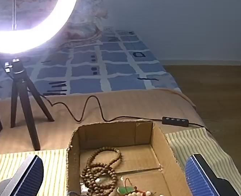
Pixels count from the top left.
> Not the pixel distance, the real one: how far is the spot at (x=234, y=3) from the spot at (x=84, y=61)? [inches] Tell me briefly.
The 3D distance between the spot at (x=234, y=3) and the spot at (x=84, y=61) comes to 59.5 inches.
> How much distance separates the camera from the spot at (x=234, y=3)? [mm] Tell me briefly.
The spot at (x=234, y=3) appears at a camera distance of 1663 millimeters.
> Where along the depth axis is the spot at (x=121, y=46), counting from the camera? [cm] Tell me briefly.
The range from the camera to the spot at (x=121, y=46) is 125.4 centimeters.
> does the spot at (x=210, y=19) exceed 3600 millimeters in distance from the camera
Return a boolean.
false
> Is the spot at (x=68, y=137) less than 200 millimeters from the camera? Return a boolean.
false
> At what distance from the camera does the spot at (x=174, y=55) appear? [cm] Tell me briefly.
The camera is separated from the spot at (x=174, y=55) by 185.3 centimeters.
